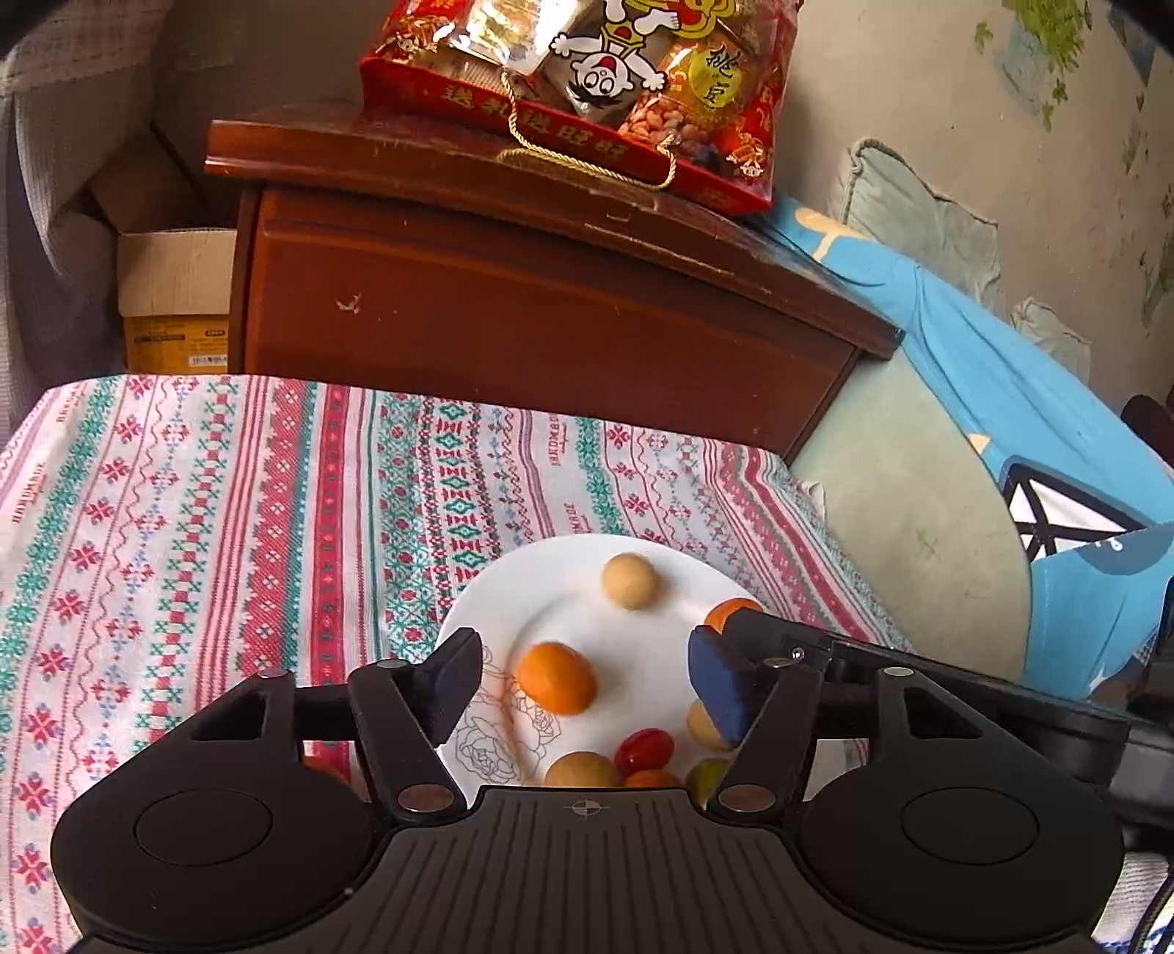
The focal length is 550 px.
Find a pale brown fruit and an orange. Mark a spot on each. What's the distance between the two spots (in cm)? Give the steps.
Pale brown fruit: pixel (629, 580), depth ≈ 27.3 cm
Orange: pixel (556, 677), depth ≈ 21.0 cm
Gap across the image ≈ 4.5 cm
Depth gap = 27.3 − 21.0 = 6.3 cm
Total distance = √(gap across the image² + depth gap²) = √(4.5² + 6.3²) = 7.7 cm
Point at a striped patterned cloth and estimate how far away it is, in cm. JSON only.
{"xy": [221, 514], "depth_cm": 22.1}
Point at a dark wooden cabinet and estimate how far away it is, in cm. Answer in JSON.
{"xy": [514, 294], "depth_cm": 29.7}
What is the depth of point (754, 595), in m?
0.33
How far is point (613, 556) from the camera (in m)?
0.29
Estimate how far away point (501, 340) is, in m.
0.32
